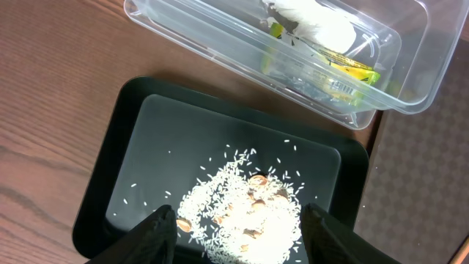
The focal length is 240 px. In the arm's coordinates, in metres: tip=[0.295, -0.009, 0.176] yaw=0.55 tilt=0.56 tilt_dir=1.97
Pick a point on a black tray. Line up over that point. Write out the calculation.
Black tray: at (174, 125)
Going straight down, the gripper lands at: (220, 176)
Error right in the image: about -0.054 m
Error up in the image: about 0.059 m
Image right, in the arm's axes = (cos(yaw), sin(yaw)) = (cos(0.55), sin(0.55)) = (0.853, 0.523)
Image up, in the arm's axes = (-sin(yaw), cos(yaw)) = (-0.523, 0.853)
Move = error right * image right + error up * image up = -0.054 * (0.853, 0.523) + 0.059 * (-0.523, 0.853) = (-0.077, 0.022) m
New position = tip + move = (0.295, -0.009) + (-0.077, 0.022) = (0.218, 0.013) m
Distance to move = sqrt((-0.077)^2 + 0.022^2) = 0.080 m
Lined up already (within 0.02 m)? 0.080 >= 0.02, so no
